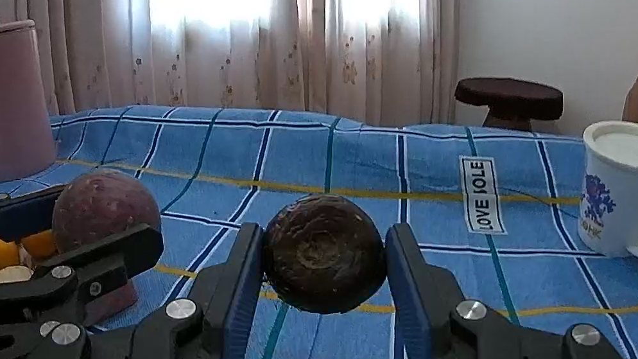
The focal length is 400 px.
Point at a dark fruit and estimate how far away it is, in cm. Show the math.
Location: (323, 247)
Edge pixels: (269, 281), (376, 230)
Apparent size = sqrt((376 - 269)**2 + (281 - 230)**2) = 119 px
Physical size ~ 3.6 cm
Distance = focal length * physical size / apparent size = 400 * 3.6 / 119 = 12.1 cm
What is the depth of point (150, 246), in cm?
13.5
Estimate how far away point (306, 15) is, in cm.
151.5
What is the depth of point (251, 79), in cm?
143.6
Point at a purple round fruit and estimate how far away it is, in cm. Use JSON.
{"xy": [98, 204], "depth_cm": 13.1}
